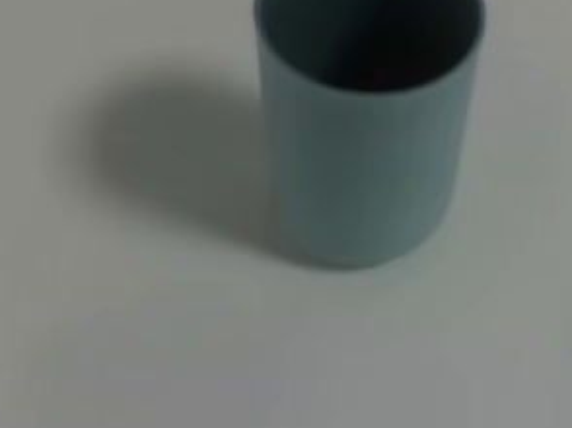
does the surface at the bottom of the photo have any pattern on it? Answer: no, it looks plain and grey with no clear pattern.
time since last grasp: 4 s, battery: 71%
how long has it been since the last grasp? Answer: 4 seconds
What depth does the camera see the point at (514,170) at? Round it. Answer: It's roughly 42 cm from the lens.
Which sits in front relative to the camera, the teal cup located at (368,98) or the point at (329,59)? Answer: The teal cup located at (368,98) is in front.
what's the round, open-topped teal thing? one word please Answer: cup
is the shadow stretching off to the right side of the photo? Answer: no, the shadow falls to the left.
